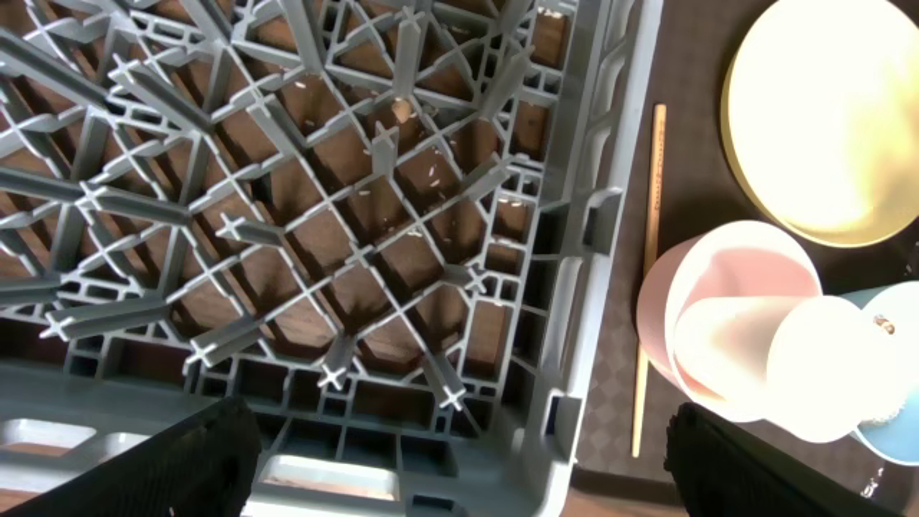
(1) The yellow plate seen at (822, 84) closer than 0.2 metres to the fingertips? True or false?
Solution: false
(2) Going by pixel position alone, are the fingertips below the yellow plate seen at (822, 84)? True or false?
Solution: true
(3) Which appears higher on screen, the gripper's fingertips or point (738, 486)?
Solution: the gripper's fingertips
